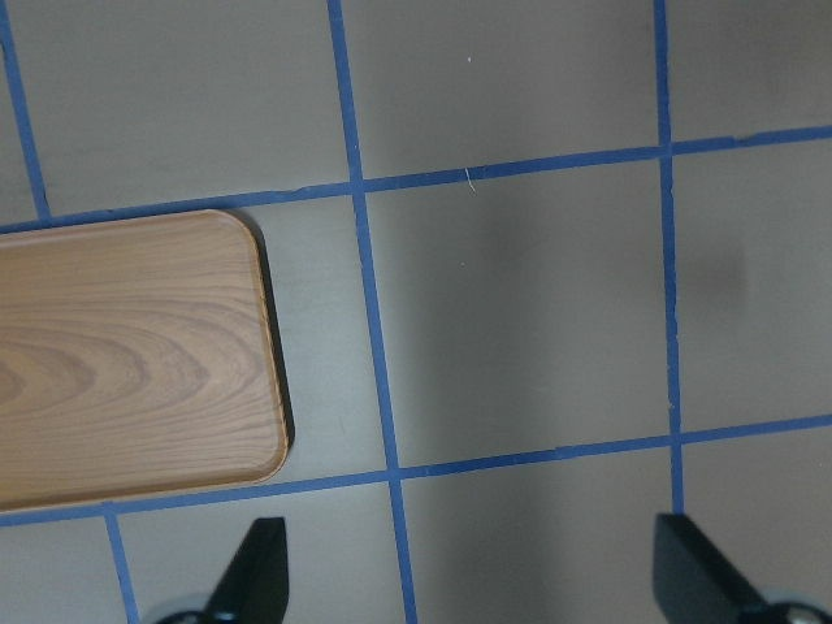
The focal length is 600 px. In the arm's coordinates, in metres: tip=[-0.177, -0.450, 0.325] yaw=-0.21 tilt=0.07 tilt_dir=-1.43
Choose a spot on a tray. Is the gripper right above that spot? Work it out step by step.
Tray: at (131, 364)
Spot straight below the gripper: (425, 317)
Offset right in the picture ≈ -0.237 m
Offset up in the picture ≈ -0.035 m
Picture right, in the arm's axes = (cos(yaw), sin(yaw)) = (cos(-0.21), sin(-0.21)) = (0.978, -0.208)
Picture up, in the arm's axes = (-sin(yaw), cos(yaw)) = (0.208, 0.978)
Move = offset right × picture right + offset up × picture up = -0.237 × (0.978, -0.208) + (-0.035) × (0.208, 0.978) = (-0.239, 0.015) m
Goal = tip + move = (-0.177, -0.450) + (-0.239, 0.015) = (-0.416, -0.435) m
Distance to move = √((-0.239)² + 0.015²) = 0.239 m
Lined up (within 0.02 m)? 0.239 ≥ 0.02, so no
